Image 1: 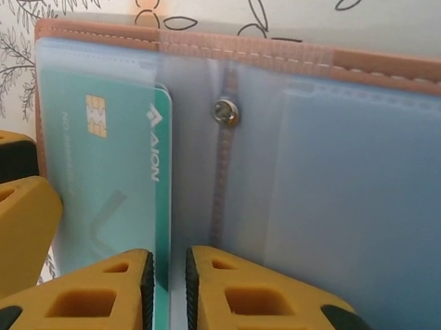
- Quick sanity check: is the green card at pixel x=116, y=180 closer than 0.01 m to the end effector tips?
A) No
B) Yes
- A
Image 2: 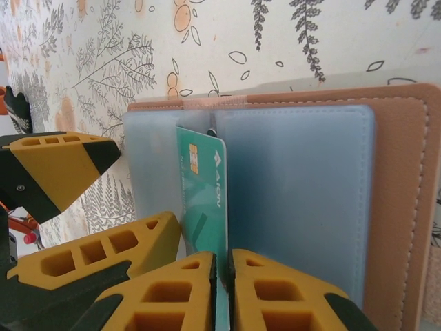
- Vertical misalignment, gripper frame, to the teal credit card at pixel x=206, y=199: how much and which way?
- up by 0.017 m
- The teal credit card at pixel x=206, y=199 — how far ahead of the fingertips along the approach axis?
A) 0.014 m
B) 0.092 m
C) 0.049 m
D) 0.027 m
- A
